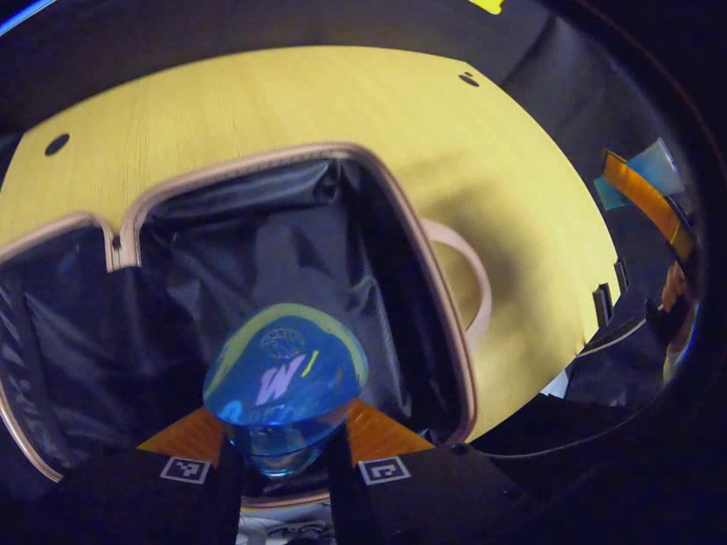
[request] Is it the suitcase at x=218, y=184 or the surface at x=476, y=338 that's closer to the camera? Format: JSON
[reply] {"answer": "suitcase at x=218, y=184"}
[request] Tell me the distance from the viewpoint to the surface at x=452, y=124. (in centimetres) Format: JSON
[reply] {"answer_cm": 39.4}
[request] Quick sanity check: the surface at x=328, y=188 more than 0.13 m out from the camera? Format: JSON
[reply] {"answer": true}
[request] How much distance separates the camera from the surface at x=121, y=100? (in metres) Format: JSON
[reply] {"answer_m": 0.233}
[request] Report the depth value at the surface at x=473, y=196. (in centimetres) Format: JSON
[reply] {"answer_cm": 36.2}
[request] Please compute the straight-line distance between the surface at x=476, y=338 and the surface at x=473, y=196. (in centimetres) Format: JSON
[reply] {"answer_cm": 21.2}
